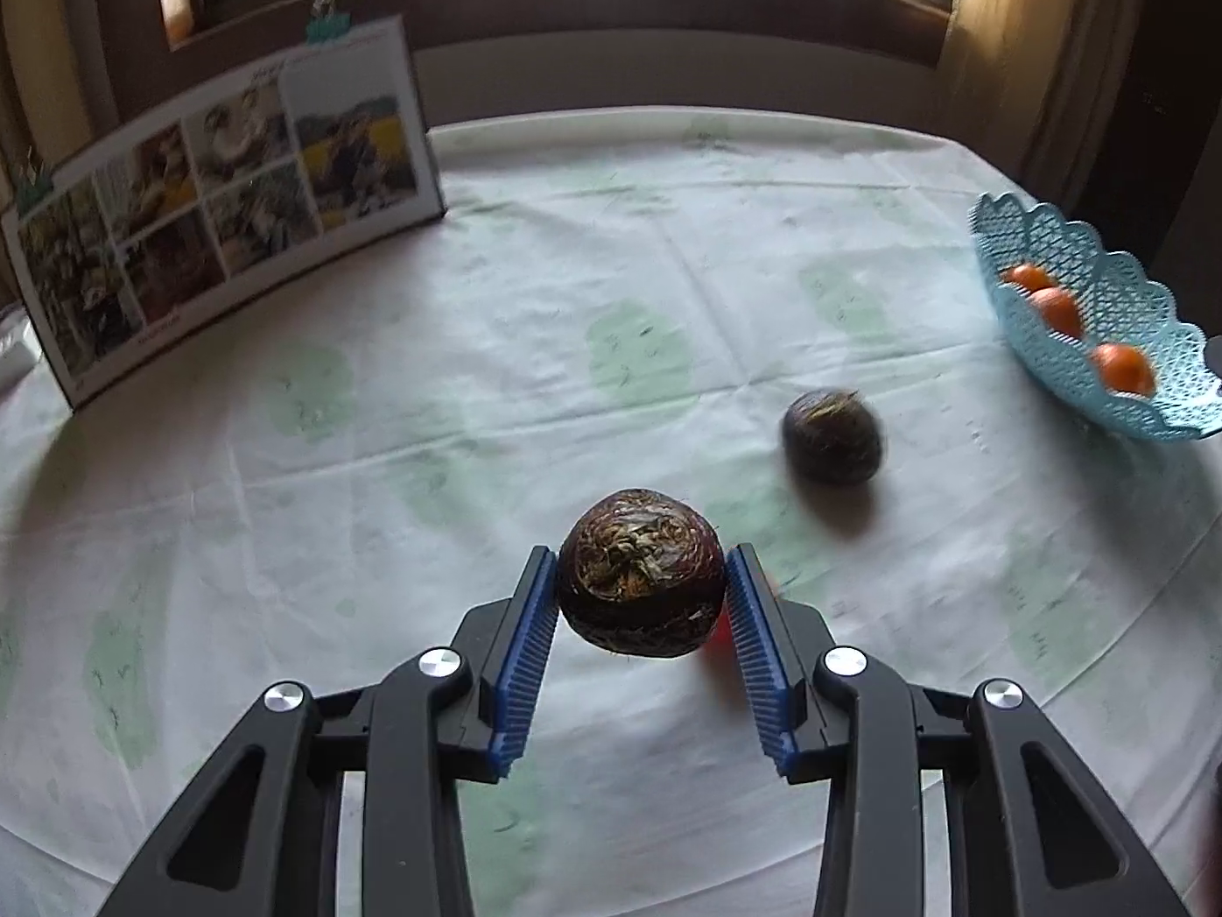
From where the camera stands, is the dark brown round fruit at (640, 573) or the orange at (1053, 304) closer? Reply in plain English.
Between the dark brown round fruit at (640, 573) and the orange at (1053, 304), the one closer to the camera is the dark brown round fruit.
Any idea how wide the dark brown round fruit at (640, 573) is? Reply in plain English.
The true width of the dark brown round fruit at (640, 573) is 0.036m.
